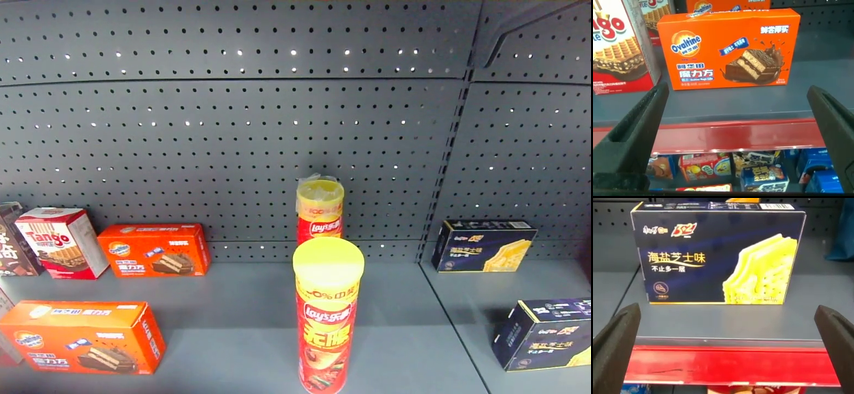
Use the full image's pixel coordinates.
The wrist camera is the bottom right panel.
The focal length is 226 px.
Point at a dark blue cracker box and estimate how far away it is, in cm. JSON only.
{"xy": [717, 256], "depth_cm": 23.9}
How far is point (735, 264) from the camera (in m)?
0.244
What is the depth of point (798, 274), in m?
0.338
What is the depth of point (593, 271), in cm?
34.2
